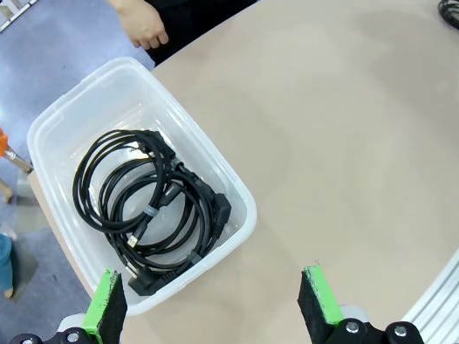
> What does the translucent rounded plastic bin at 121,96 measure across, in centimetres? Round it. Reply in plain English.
For the translucent rounded plastic bin at 121,96, the width is 21cm.
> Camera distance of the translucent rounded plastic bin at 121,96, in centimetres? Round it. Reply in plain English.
Seen from the camera, the translucent rounded plastic bin at 121,96 lies at a depth of 49cm.
